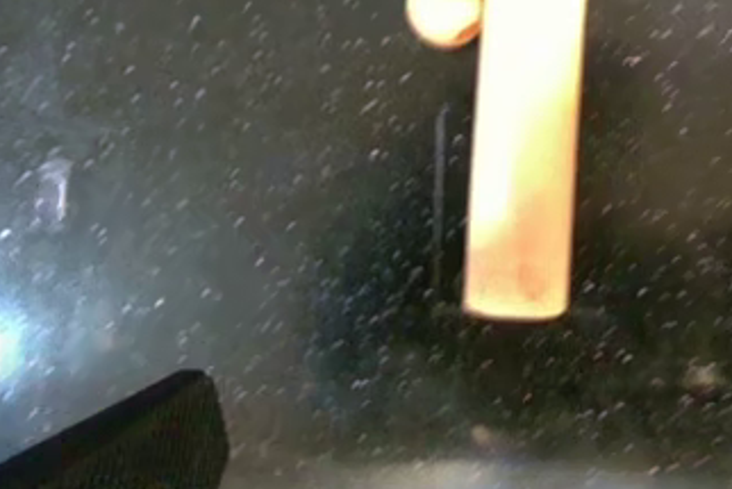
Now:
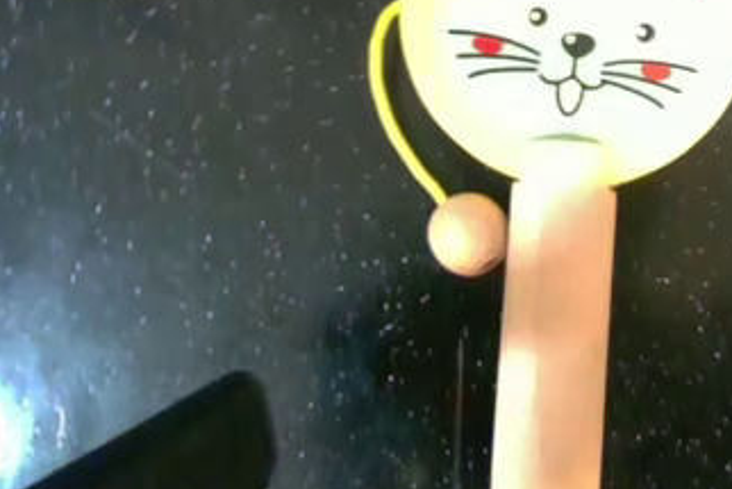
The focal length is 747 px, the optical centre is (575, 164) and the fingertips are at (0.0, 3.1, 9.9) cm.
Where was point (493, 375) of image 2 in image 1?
[470, 133]
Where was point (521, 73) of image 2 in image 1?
out of view
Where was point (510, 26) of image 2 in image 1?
out of view
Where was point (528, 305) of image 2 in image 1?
[502, 65]
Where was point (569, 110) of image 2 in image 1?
out of view
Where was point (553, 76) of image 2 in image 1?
out of view
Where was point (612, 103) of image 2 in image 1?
out of view
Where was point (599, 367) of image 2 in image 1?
[570, 122]
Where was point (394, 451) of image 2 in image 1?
[378, 221]
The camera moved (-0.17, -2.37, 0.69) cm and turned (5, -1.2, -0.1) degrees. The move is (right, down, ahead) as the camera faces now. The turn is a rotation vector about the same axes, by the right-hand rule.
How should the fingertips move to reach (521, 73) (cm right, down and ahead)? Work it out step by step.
In image 1: out of view, so can't triangulate
Estimated depth ≈ 9.9 cm
Right of the camera = (x − centre x) × depth / focal length = (521 − 575) × 9.9 / 747 = -0.7 cm
Down from the camera = (y − centre y) × depth / focal length = (73 − 164) × 9.9 / 747 = -1.2 cm
Offset = (right, down, depth) − fingertips = (-0.7, -1.2, 9.9) − (0.0, 3.1, 9.9) = (-0.7, -4.3, 0.0) cm
If I closed now, would that point be between the fingertips? no
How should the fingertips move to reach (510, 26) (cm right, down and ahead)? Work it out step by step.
In image 1: out of view, so can't triangulate
Estimated depth ≈ 9.8 cm
Right of the camera = (x − centre x) × depth / focal length = (510 − 575) × 9.8 / 747 = -0.9 cm
Down from the camera = (y − centre y) × depth / focal length = (26 − 164) × 9.8 / 747 = -1.8 cm
Offset = (right, down, depth) − fingertips = (-0.9, -1.8, 9.8) − (0.0, 3.1, 9.9) = (-0.9, -4.9, -0.1) cm
If I closed now, would that point be between the fingertips? no
